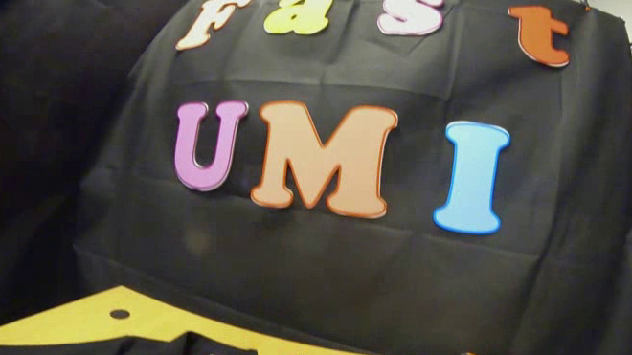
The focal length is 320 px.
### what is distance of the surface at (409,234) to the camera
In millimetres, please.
About 715 millimetres.

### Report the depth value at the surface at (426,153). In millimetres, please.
Estimated at 734 millimetres.

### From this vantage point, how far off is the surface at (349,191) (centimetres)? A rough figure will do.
About 78 centimetres from the camera.

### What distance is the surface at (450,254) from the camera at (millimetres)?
About 674 millimetres from the camera.

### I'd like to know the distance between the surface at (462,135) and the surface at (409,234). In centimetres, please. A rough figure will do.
My estimate is 31 centimetres.

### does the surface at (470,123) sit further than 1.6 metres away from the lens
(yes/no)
No

